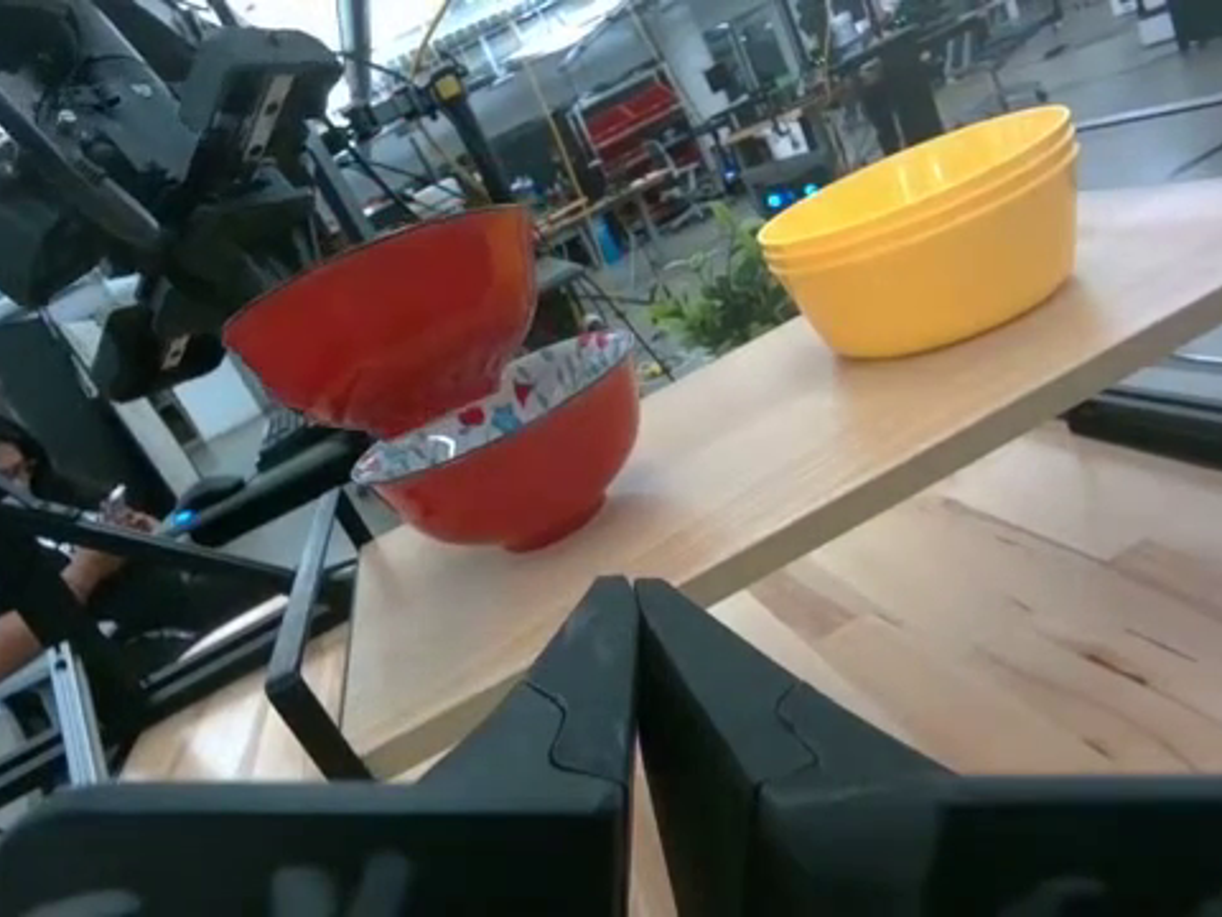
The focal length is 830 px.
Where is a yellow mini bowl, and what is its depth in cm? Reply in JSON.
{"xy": [871, 238], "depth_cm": 29.2}
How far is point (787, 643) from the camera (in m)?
0.441
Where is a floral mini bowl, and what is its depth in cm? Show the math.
Pixel: (492, 475)
Edges: (412, 525), (636, 389)
Apparent size = √((636 − 412)² + (525 − 389)²) = 262 px
Physical size ≈ 9.3 cm
Distance from the camera = focal length × physical size / apparent size = 830 × 9.3 / 262 = 29.5 cm
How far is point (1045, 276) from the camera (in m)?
0.300
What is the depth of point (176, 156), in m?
0.309
